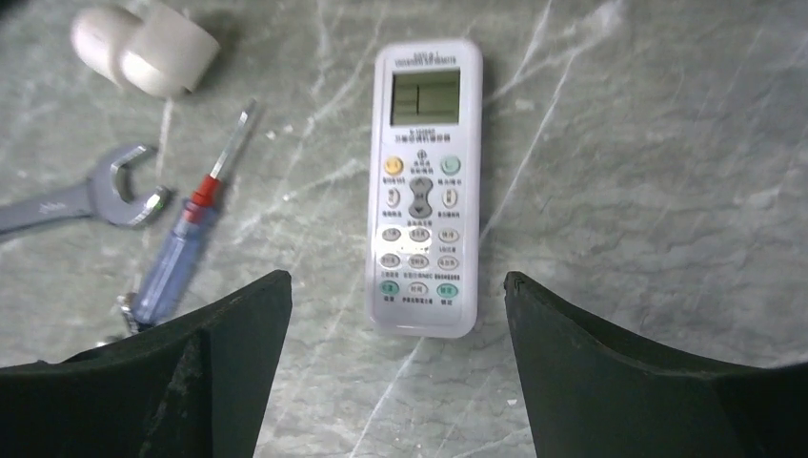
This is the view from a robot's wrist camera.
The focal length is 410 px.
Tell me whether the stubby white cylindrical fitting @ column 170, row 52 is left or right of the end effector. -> Easy: left.
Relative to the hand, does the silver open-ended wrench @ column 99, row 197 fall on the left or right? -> It's left for the silver open-ended wrench @ column 99, row 197.
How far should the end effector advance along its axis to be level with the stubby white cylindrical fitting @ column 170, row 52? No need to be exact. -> Looks like 12 cm.
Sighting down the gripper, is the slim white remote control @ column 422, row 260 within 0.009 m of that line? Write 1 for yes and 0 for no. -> 0
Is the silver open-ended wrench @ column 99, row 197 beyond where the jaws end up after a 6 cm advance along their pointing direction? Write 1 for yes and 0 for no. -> 1
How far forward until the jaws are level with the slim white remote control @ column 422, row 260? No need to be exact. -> Still 2 cm.
